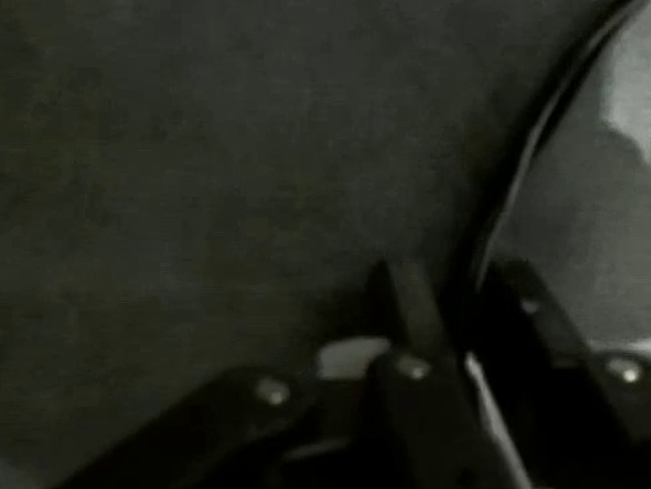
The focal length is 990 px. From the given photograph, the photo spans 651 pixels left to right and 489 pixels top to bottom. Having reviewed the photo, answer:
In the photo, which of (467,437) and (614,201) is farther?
(614,201)

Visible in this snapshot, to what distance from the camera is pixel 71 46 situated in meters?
0.171

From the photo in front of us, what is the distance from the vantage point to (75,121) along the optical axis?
0.174m

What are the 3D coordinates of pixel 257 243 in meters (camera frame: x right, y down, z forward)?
(-0.012, 0.000, 0.180)

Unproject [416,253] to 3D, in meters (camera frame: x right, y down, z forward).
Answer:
(0.016, 0.002, 0.179)

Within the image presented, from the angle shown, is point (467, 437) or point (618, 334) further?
point (618, 334)

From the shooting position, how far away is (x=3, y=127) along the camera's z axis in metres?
0.175

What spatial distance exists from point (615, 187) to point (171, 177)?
0.079 m

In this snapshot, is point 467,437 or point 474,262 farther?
point 474,262

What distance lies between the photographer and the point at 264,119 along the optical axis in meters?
0.173

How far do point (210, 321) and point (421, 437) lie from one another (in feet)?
0.276

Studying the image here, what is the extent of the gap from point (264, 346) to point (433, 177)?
0.045 m

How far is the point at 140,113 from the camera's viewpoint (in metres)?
0.173

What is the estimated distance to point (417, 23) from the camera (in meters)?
0.168

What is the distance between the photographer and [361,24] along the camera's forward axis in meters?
0.168

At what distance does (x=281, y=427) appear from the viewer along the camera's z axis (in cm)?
11.5

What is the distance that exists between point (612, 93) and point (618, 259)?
0.098 feet
